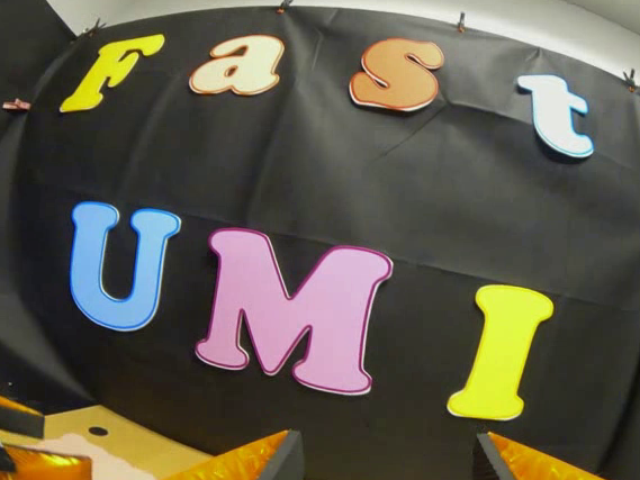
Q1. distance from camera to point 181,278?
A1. 71.3 cm.

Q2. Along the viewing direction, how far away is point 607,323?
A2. 55.3 cm.

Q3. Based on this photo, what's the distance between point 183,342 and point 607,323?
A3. 90.1 cm.

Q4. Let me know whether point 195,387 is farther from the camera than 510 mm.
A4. Yes.

